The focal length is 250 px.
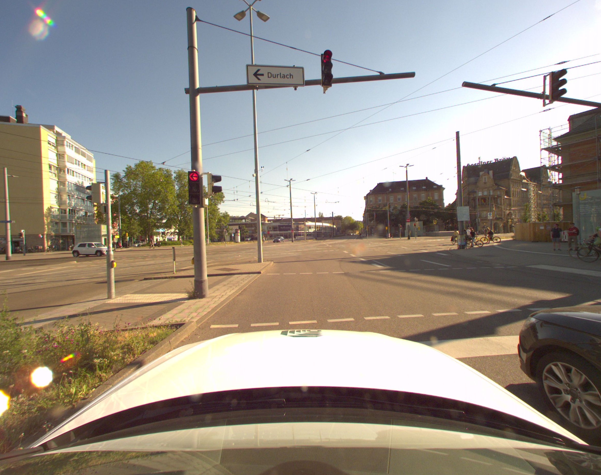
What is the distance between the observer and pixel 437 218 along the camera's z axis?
78.4 meters

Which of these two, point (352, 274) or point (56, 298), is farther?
point (352, 274)

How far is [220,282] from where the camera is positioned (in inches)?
334

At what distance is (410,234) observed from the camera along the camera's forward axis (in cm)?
6809

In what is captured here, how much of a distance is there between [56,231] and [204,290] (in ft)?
205

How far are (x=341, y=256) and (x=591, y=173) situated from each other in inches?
1088

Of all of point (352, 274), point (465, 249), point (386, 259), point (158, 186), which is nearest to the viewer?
point (352, 274)

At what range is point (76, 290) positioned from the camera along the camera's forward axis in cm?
814

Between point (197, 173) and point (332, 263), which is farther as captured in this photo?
point (332, 263)

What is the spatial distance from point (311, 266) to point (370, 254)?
26.2 ft

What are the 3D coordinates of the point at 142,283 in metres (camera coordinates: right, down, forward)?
(-5.73, 1.65, 8.97)

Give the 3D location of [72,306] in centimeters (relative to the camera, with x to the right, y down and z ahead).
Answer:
(-571, 170, 619)

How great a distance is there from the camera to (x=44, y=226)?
44.8m

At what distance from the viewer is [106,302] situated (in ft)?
20.9

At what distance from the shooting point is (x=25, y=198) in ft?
144

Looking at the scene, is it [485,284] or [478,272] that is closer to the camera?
[485,284]

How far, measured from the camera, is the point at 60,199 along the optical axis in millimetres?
49300

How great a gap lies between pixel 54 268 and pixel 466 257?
26096mm

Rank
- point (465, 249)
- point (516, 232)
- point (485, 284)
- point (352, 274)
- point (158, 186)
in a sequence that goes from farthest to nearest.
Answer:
point (158, 186), point (516, 232), point (465, 249), point (352, 274), point (485, 284)

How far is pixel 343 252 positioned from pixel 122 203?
53.9m

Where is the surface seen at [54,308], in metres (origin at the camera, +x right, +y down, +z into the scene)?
(-6.06, 1.73, 6.10)

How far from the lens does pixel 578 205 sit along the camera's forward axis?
19939 mm

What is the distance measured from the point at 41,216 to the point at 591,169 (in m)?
78.5
